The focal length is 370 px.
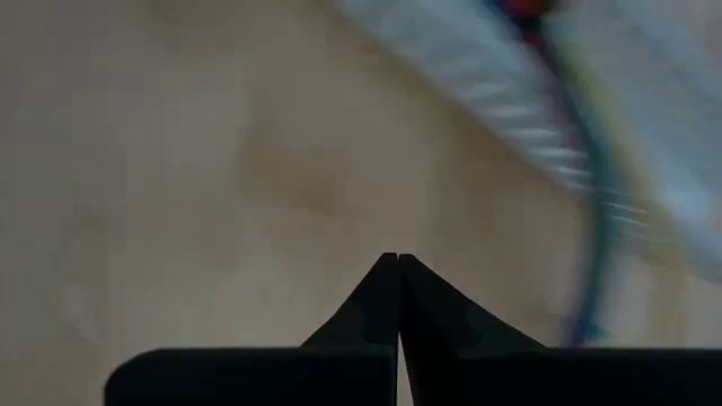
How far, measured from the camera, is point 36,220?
14.2 cm

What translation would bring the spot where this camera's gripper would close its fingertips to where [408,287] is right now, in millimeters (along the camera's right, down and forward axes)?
(-1, 0, -28)

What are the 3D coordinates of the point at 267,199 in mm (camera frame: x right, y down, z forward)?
(-41, -2, 156)

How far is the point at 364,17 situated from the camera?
0.500ft

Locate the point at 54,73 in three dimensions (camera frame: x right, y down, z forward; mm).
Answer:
(-116, -48, 136)

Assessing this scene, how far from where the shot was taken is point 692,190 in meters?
0.19

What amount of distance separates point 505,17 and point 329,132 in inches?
3.63

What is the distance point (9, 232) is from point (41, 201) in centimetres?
1.7

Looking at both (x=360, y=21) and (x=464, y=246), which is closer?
(x=360, y=21)

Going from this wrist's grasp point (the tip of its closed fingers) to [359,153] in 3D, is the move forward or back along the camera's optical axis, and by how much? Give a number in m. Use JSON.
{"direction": "forward", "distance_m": 0.051}

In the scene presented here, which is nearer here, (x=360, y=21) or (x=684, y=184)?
(x=360, y=21)

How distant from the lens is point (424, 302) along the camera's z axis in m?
0.07

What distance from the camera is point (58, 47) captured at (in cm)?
13.5

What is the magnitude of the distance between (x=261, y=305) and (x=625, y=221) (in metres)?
0.18

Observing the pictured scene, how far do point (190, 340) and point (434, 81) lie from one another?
0.15 metres

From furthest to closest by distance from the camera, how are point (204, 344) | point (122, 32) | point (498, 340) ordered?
point (204, 344)
point (122, 32)
point (498, 340)

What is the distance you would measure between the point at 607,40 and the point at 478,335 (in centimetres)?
17.2

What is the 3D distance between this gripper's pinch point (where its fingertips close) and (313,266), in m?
0.06

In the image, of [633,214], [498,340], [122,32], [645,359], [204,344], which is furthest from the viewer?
[633,214]

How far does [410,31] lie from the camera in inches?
6.15

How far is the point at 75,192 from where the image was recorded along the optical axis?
14.3 centimetres

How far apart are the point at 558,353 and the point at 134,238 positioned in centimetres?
16.0

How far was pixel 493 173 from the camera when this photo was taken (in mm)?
172

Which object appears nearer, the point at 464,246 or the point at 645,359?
the point at 645,359

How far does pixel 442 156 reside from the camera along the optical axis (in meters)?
0.17

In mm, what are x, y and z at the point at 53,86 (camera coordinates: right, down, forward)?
(-117, -44, 137)

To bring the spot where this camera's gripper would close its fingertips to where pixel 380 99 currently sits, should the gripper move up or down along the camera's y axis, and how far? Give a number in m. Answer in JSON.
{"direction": "up", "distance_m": 0.063}
